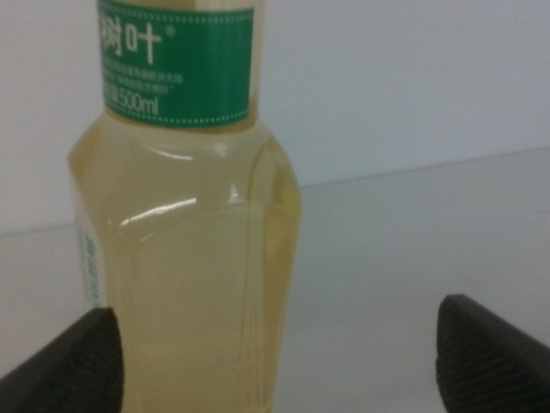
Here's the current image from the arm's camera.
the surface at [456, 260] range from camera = 15 in
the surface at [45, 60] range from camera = 11 in
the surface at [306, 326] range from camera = 12 in
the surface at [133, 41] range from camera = 12 in
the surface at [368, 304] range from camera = 12 in
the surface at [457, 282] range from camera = 14 in
